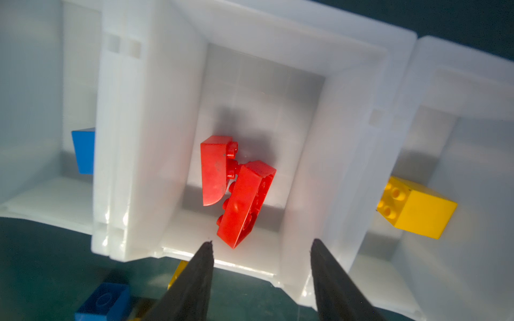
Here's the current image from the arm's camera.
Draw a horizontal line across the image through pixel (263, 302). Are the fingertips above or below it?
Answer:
above
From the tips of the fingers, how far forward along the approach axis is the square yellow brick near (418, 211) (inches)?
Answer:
1.7
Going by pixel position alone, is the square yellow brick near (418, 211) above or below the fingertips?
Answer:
above
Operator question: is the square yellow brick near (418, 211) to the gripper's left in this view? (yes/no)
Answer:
no
